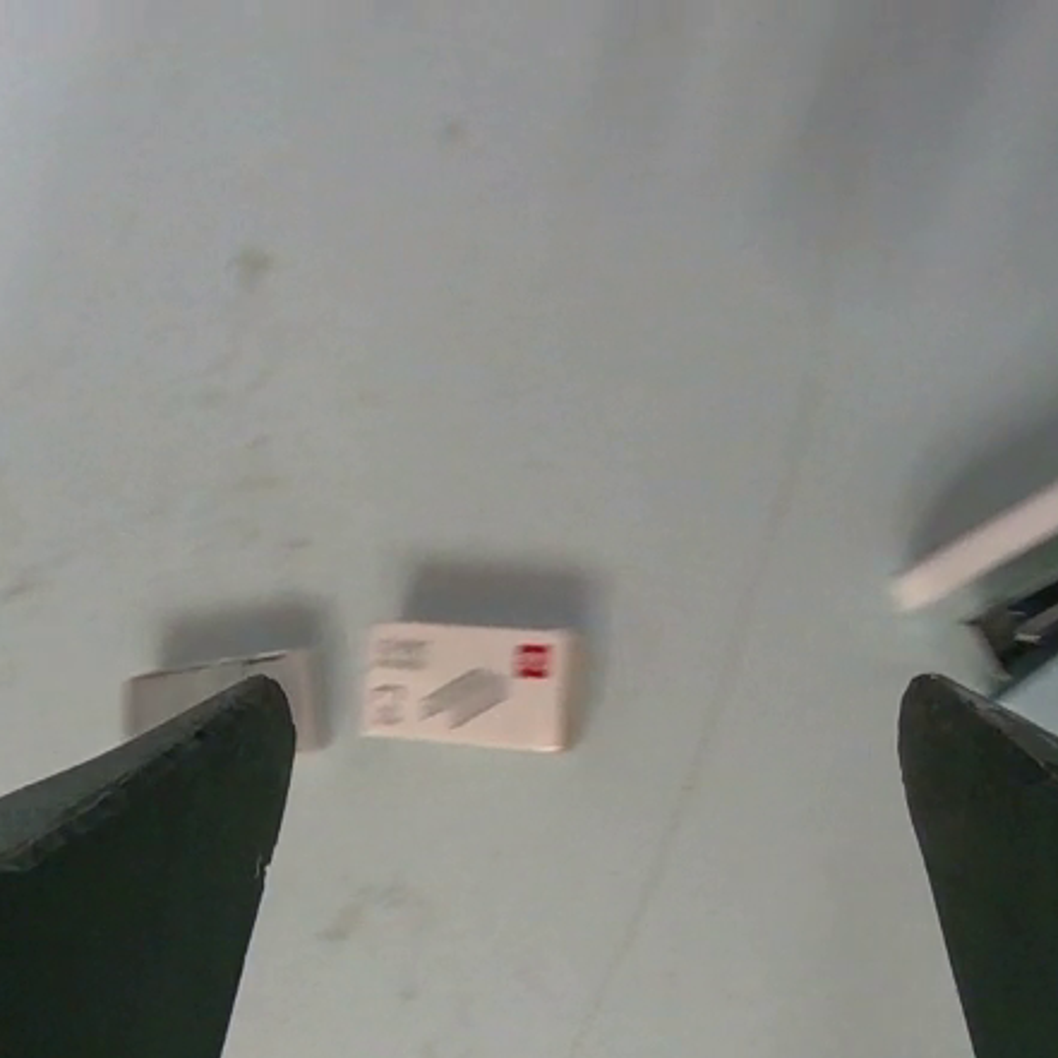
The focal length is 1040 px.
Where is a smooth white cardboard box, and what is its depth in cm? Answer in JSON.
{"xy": [469, 687], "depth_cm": 26.7}
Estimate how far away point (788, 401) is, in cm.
26.0
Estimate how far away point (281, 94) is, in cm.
30.3
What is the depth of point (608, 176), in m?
0.275
